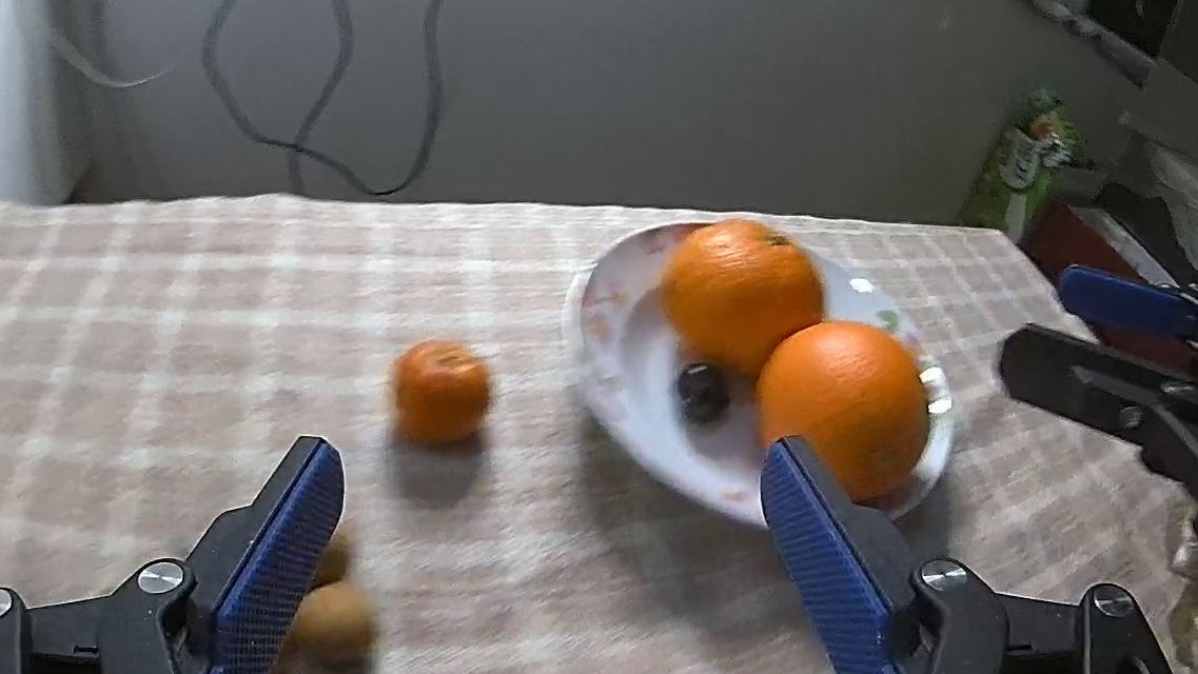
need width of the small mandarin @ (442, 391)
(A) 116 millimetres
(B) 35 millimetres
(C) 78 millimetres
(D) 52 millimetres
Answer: B
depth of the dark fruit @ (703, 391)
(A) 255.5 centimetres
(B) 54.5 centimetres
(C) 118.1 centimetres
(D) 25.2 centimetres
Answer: D
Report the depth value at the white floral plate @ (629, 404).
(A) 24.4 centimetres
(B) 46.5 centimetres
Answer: A
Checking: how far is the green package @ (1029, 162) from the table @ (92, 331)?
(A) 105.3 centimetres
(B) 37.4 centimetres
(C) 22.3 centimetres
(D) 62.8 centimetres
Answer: A
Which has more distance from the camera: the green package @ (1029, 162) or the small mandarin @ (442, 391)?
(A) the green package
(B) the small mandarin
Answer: A
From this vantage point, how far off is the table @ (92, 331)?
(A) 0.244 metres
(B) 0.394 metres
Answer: A
